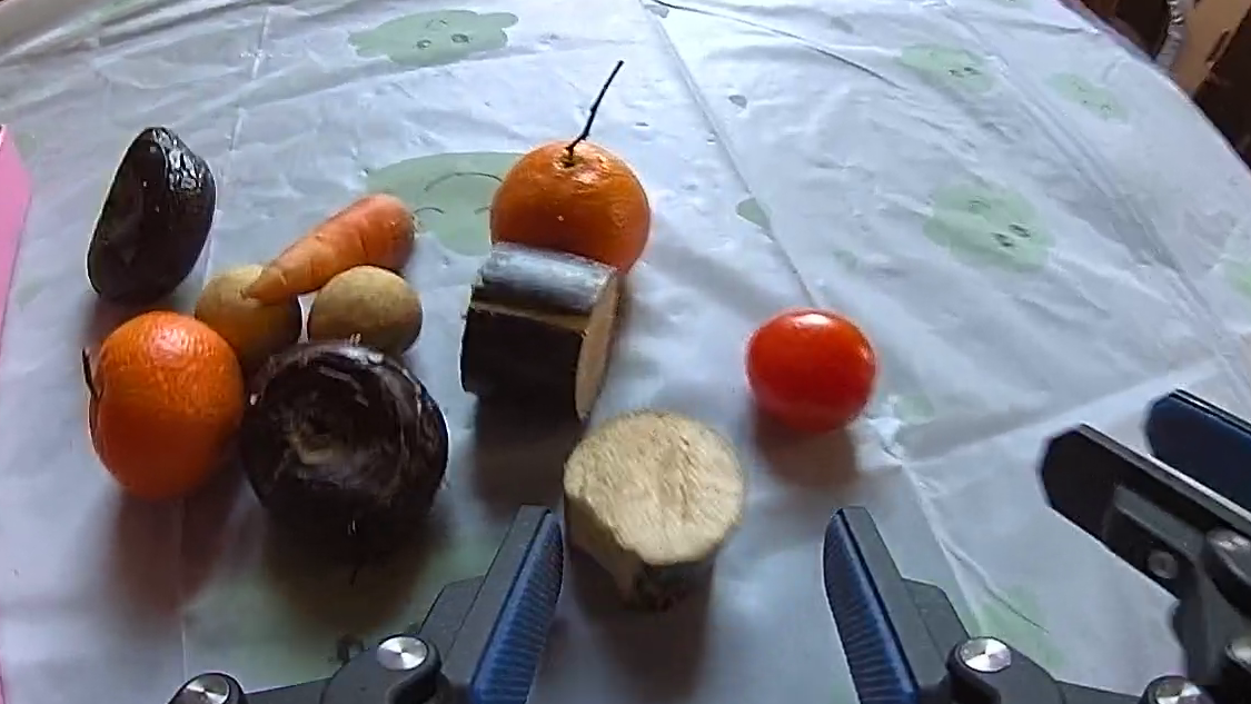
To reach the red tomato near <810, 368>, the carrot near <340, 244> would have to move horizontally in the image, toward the right.
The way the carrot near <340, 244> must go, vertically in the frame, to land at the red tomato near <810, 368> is down.
